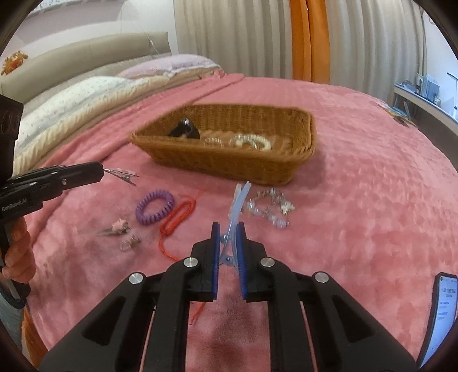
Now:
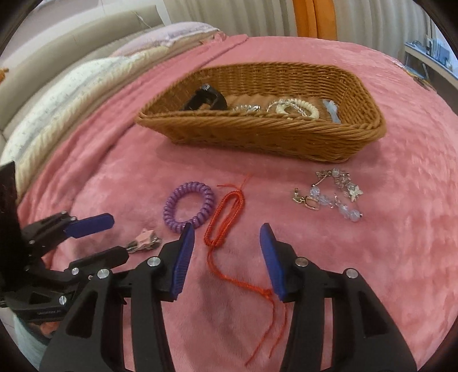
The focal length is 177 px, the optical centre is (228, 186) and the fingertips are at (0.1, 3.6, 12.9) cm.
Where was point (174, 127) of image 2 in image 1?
[154, 149]
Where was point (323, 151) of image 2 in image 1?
[262, 174]
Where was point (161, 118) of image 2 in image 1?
[147, 141]
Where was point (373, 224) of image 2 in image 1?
[300, 232]
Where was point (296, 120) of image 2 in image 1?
[241, 150]
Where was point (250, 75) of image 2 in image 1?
[225, 113]
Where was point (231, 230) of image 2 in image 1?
[180, 224]
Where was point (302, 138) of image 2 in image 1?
[242, 163]
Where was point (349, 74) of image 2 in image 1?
[306, 115]
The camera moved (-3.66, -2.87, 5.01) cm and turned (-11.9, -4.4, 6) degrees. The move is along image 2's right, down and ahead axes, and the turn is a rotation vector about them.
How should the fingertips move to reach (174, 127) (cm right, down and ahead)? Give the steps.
Match in image 1: (154, 149)
Lens distortion: too large to triangulate
Depth by eye ~ 18.7 cm
Right of the camera ~ -6.2 cm
Down from the camera ~ -6.7 cm
Offset = (right, down, depth) - fingertips = (-6.2, -6.7, 18.7) - (0.1, 3.6, 12.9) = (-6.3, -10.3, 5.8) cm
If I closed now, would that point be between the fingertips? no
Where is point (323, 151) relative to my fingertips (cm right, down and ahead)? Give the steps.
Match in image 1: (262, 174)
Lens distortion: too large to triangulate
Depth by eye ~ 14.3 cm
Right of the camera ~ 8.7 cm
Down from the camera ~ -3.2 cm
Offset = (right, down, depth) - fingertips = (8.7, -3.2, 14.3) - (0.1, 3.6, 12.9) = (8.6, -6.8, 1.4) cm
If I closed now, would that point be between the fingertips? no
